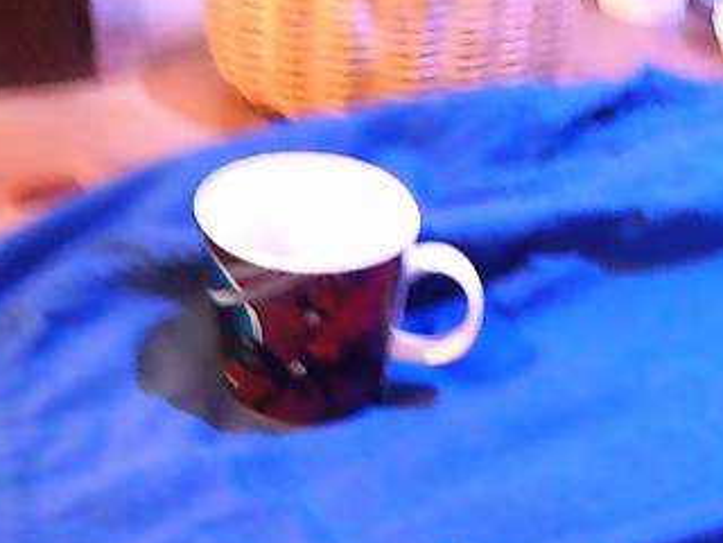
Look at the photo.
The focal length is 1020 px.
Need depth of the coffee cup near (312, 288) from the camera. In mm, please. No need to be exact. about 354 mm
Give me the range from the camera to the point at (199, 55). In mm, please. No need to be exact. about 703 mm
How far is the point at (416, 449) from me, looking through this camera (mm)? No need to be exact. about 387 mm
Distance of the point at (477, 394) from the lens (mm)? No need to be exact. about 416 mm
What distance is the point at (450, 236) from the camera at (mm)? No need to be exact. about 446 mm
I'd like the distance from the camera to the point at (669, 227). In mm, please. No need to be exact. about 482 mm
